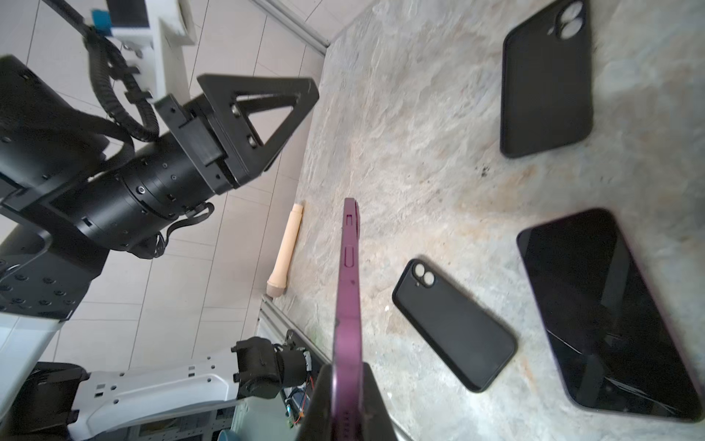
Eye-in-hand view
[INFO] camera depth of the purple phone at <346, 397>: 66 mm
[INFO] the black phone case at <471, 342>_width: 73 mm
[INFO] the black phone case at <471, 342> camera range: 274 mm
